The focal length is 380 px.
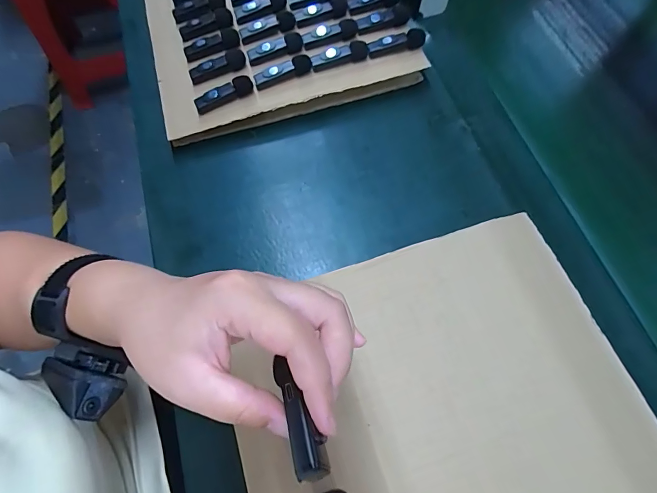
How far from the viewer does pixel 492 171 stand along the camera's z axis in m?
0.395

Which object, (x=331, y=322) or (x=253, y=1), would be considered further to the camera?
(x=253, y=1)

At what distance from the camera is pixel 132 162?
1.274m

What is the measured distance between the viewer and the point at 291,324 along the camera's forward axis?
171 mm

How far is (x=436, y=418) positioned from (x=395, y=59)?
367 millimetres

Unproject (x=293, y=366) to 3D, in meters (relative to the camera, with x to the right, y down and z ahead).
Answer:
(-0.015, 0.053, 0.168)

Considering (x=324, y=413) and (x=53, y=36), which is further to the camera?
(x=53, y=36)

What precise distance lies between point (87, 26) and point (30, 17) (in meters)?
0.431

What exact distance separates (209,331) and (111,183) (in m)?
1.279

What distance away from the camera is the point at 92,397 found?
0.242 metres

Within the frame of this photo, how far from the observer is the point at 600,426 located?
275 mm

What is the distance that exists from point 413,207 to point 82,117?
1.458m

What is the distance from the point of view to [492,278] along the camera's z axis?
32.7 centimetres

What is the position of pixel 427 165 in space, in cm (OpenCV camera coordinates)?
(10.6, -8.7, 40.6)

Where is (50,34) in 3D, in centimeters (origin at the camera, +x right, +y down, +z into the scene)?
(-89.3, -68.1, 121.7)

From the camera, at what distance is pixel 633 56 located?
61.4cm

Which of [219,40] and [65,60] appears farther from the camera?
[65,60]

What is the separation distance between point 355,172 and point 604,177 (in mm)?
274

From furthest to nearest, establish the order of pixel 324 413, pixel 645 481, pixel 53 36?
pixel 53 36
pixel 645 481
pixel 324 413

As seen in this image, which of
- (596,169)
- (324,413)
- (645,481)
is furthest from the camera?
(596,169)

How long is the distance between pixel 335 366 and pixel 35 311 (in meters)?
0.203

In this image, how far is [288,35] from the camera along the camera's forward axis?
0.436 m

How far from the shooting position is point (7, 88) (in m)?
1.446
